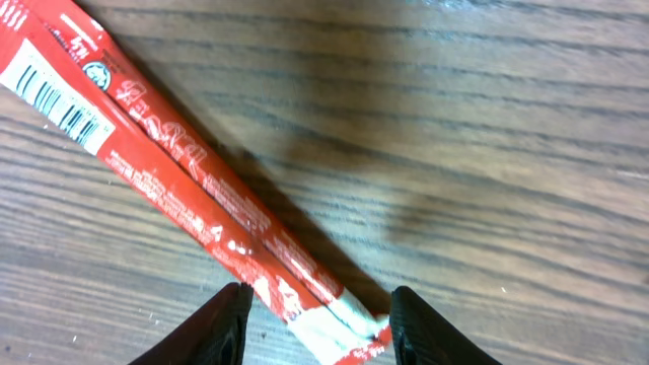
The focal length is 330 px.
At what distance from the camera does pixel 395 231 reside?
4.27 inches

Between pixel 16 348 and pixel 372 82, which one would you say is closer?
pixel 372 82

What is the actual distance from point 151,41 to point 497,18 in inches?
3.66

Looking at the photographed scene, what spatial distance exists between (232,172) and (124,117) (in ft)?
0.115

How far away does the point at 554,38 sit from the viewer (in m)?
0.083

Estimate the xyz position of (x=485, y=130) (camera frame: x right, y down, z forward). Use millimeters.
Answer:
(47, -14, 93)

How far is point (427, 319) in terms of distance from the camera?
0.070 metres

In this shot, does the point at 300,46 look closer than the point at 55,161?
Yes

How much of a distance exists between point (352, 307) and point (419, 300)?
0.135 feet

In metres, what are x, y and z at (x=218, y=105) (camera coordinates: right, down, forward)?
(-0.031, -0.022, 0.098)

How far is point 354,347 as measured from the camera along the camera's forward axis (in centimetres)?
11.9

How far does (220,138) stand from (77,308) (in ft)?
0.341

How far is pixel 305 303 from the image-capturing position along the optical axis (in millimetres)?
113

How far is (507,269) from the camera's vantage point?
110 mm

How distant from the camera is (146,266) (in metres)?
0.125

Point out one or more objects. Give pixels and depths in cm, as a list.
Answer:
- long red stick packet (203, 203): 10.3 cm

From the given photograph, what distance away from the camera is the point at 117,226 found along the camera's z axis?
0.389 feet
